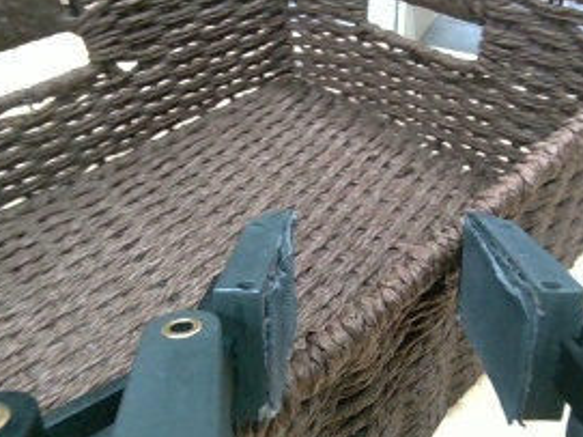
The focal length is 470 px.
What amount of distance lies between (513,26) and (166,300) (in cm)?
22.7

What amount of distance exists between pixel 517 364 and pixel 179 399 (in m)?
0.054

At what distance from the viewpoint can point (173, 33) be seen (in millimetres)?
317

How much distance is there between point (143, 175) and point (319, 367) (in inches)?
9.97

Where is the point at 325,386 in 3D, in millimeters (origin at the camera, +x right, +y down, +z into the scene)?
(7, 32, 87)

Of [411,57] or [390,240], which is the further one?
[411,57]

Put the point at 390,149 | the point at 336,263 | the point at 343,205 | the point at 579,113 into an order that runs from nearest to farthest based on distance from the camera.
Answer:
the point at 579,113 → the point at 336,263 → the point at 343,205 → the point at 390,149

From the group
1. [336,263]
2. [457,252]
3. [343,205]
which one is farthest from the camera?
[343,205]

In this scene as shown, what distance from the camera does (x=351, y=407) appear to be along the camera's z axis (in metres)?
0.101

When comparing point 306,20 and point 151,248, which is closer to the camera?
point 151,248

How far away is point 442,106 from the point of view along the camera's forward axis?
0.286m

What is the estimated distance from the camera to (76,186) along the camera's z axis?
30.8cm

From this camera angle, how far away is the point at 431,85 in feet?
0.944

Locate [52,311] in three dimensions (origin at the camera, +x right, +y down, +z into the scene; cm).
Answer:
(-11.6, 4.5, 24.0)

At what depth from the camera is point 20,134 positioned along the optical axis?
287 mm

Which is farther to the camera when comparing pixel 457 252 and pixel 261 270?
pixel 457 252

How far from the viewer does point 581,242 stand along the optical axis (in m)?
0.205

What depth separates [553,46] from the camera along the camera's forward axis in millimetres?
222

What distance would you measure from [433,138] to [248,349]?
10.12 inches

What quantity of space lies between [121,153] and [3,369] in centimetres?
15.4

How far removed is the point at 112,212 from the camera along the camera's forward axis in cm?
28.8

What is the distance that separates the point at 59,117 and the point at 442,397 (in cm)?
26.5

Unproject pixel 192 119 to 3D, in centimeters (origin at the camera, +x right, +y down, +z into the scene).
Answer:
(-7.1, -7.2, 34.8)
